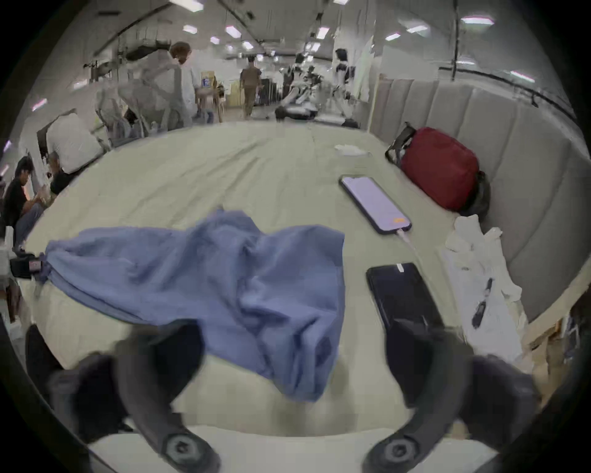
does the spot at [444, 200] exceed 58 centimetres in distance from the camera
Nope
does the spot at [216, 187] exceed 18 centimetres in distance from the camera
Yep
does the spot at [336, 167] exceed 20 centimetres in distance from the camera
Yep
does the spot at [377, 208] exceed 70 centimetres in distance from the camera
Nope
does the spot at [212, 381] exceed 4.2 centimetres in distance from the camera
Yep
